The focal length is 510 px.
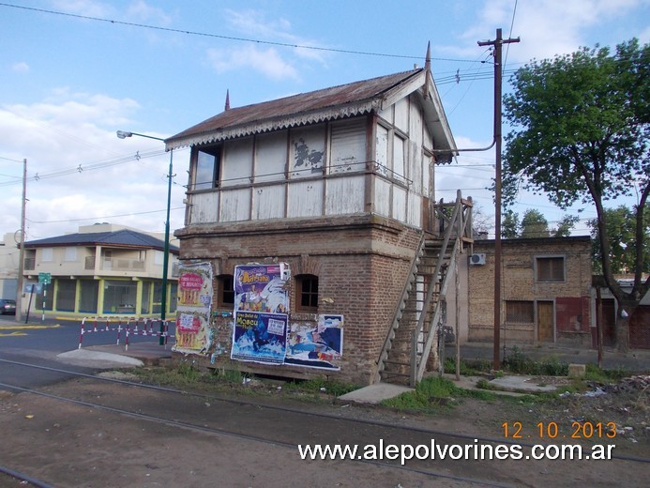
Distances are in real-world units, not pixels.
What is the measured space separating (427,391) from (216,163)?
8200mm

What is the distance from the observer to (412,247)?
13016 millimetres

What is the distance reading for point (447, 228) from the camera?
13508 millimetres

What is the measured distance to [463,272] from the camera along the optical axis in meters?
28.8

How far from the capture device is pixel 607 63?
20828 millimetres

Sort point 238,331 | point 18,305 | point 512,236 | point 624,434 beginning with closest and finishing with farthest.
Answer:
1. point 624,434
2. point 238,331
3. point 18,305
4. point 512,236

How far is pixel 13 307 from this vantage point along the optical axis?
41156mm

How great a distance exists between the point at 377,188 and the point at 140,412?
6.56m

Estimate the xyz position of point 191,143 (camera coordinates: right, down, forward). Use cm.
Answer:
(-354, -268, 1368)

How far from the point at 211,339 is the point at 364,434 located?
6.57 m

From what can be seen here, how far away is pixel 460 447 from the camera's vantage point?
276 inches

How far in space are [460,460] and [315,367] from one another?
5333 mm

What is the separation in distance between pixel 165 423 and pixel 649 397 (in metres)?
8.97

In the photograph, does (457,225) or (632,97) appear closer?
(457,225)

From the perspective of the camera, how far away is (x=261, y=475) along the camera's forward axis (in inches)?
232

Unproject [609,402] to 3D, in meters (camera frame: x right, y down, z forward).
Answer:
(5.43, 3.02, 9.84)

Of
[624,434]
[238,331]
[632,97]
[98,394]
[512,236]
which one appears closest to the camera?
[624,434]

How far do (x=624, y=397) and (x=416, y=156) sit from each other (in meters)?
7.31

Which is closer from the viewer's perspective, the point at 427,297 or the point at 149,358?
the point at 427,297

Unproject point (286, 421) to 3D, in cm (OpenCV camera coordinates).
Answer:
(-63, 292, 845)

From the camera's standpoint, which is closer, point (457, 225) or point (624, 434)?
point (624, 434)

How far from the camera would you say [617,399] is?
1016cm

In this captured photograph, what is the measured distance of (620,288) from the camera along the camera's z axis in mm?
23594
